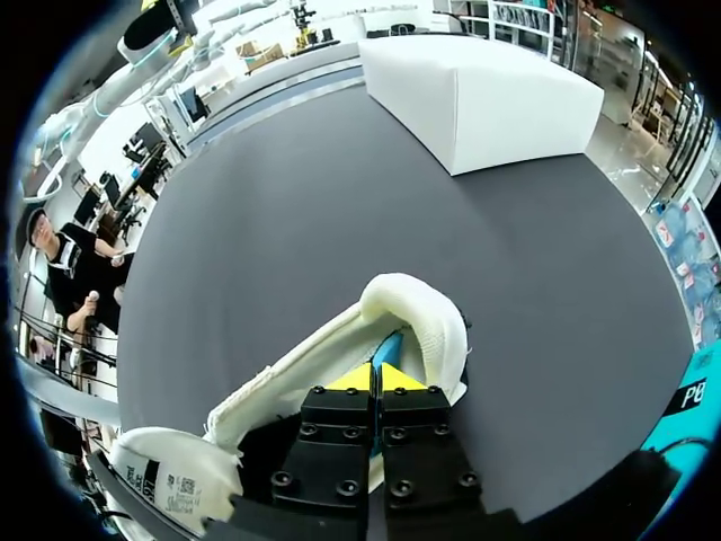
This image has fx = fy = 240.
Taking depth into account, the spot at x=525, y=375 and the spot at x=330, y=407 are 0.16 metres apart.
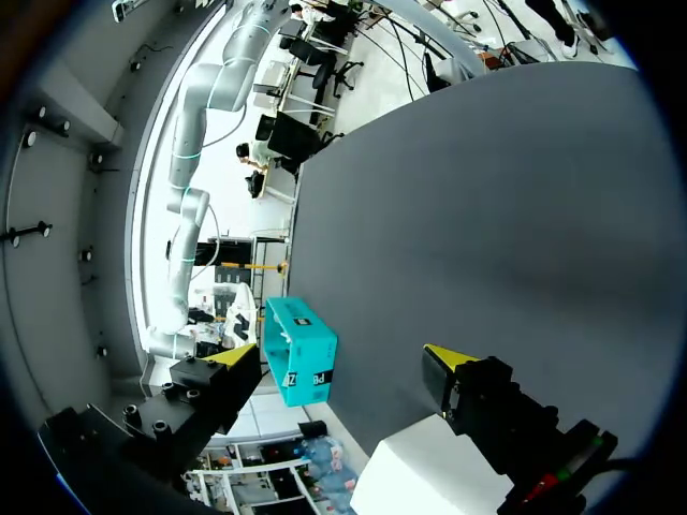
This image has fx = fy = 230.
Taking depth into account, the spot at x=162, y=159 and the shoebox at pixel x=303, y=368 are 3.61 metres apart.
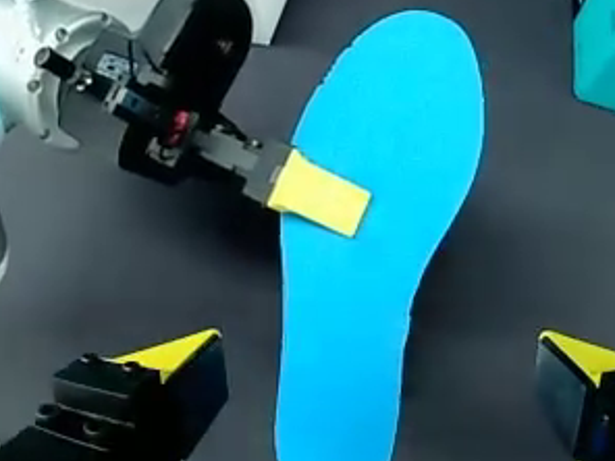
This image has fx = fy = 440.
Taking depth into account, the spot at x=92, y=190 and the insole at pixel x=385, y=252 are 0.48 metres apart.
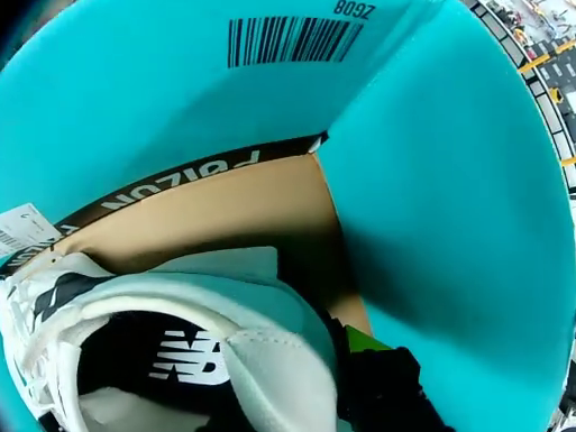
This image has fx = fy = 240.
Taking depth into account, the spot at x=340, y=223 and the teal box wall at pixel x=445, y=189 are 0.10 metres apart.
